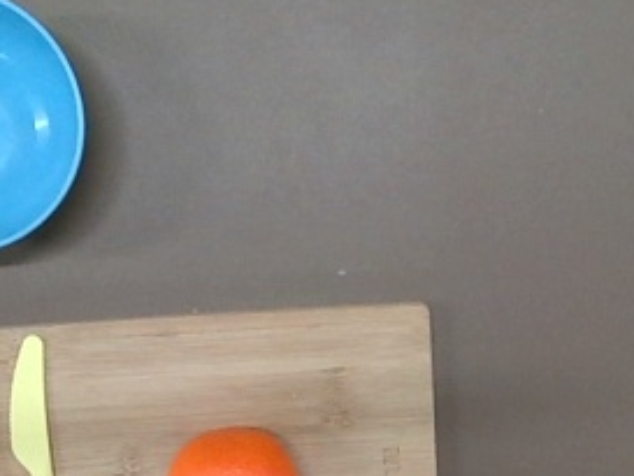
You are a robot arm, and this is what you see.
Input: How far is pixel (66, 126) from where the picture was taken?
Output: 495 millimetres
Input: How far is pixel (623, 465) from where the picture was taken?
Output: 536 millimetres
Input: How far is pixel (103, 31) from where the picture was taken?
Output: 526 millimetres
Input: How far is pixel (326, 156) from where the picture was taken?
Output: 530 millimetres
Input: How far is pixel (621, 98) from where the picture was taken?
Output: 533 millimetres
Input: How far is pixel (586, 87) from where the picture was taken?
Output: 533 millimetres
